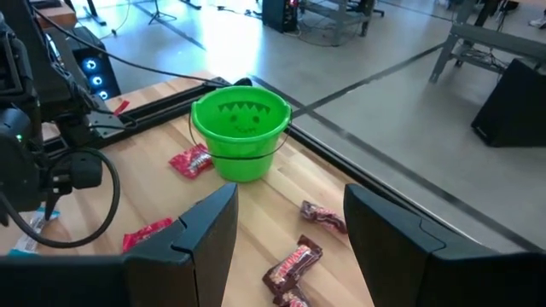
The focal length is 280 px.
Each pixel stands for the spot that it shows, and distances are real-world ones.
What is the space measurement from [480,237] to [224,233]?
180.4 centimetres

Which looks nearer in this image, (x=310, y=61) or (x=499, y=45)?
(x=499, y=45)

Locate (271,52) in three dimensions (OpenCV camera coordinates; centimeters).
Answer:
(-0.2, -112.5, 313.5)

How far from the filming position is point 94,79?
1.952 metres

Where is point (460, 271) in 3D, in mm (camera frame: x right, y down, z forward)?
(36, 23, 53)

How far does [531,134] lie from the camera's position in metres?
1.939

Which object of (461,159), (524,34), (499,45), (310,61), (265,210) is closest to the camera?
(265,210)

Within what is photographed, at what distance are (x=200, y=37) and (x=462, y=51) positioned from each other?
288.0 centimetres

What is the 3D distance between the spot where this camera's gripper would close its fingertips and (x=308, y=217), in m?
0.368

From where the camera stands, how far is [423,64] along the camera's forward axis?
10.001 feet

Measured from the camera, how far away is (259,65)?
2872mm

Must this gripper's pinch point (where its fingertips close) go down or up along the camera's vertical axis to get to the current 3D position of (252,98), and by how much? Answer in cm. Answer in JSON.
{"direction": "up", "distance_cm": 12.3}

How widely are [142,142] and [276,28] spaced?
3.419m

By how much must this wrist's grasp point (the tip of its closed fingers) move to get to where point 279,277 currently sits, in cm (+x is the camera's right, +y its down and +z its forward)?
(0.0, 15.5, 27.2)

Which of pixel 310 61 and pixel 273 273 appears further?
pixel 310 61

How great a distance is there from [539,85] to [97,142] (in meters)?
2.266

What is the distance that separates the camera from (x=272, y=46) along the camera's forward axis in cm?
326.4

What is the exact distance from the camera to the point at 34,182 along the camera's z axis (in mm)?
316

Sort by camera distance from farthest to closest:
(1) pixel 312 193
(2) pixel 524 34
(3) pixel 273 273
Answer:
(2) pixel 524 34
(1) pixel 312 193
(3) pixel 273 273

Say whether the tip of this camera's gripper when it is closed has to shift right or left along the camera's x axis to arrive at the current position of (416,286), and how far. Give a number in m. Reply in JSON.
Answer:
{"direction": "right", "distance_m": 0.024}

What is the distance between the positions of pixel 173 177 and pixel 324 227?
29.6cm

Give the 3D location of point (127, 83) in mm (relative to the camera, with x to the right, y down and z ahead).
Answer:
(-1299, -611, 2481)

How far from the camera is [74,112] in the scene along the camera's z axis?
0.514m

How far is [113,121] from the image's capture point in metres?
0.614

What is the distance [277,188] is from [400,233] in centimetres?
45.8

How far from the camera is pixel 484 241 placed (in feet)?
4.653

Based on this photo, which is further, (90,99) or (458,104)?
(458,104)
